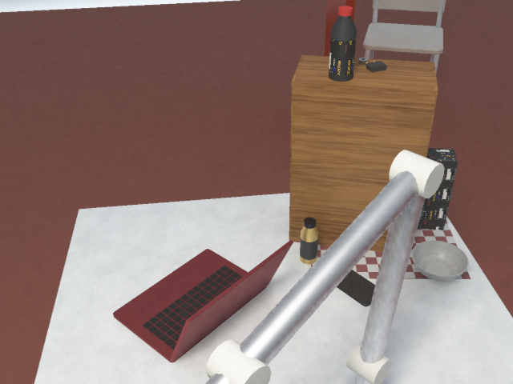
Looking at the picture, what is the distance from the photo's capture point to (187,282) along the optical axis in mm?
1391

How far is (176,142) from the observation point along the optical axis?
327.8 cm

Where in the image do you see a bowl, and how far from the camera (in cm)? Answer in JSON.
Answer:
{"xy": [439, 260], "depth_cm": 144.6}

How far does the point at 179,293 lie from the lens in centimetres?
135.9

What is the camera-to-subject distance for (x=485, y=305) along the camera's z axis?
1.324 m

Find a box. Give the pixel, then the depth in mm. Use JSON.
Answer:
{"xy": [442, 197], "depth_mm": 1497}

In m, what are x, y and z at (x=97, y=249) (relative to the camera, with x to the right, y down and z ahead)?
(-0.424, 0.153, 1.520)

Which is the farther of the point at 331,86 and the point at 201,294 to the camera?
the point at 201,294

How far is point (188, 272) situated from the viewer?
1.419m

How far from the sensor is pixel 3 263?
2.428m

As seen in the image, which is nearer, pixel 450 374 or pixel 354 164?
pixel 450 374

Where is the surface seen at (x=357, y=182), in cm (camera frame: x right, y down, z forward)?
(24.6, -2.2, 138.5)

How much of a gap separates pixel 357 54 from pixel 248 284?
3495 millimetres

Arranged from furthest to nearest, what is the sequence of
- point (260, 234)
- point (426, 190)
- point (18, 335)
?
1. point (18, 335)
2. point (260, 234)
3. point (426, 190)

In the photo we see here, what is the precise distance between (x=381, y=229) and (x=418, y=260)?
0.729 metres

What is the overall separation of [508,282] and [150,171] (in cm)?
179.6

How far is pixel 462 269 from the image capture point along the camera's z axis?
138.6cm

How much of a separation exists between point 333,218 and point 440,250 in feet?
0.931

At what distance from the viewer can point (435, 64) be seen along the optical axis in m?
3.187
